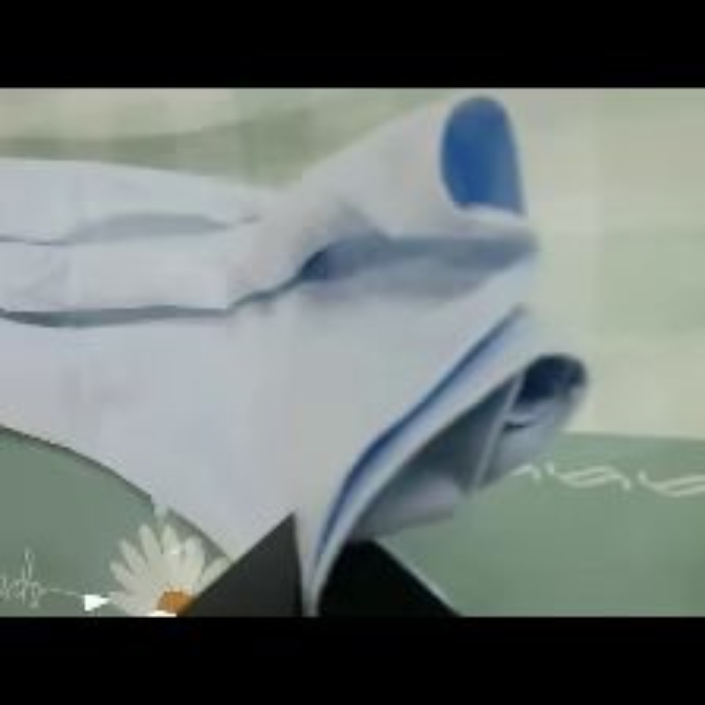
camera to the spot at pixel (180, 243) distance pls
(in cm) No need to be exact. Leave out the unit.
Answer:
37
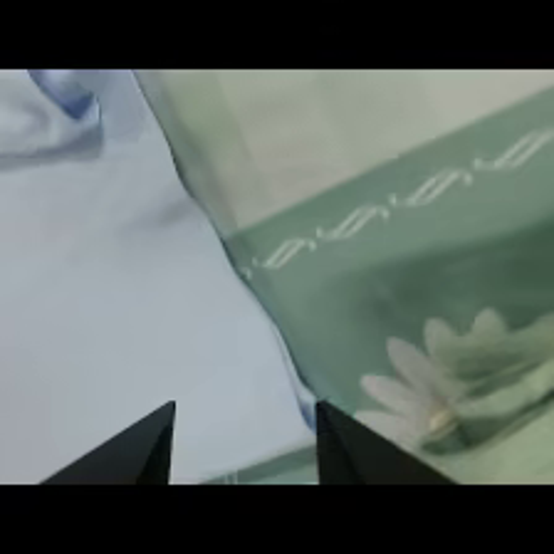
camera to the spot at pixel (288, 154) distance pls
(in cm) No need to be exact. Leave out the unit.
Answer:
27
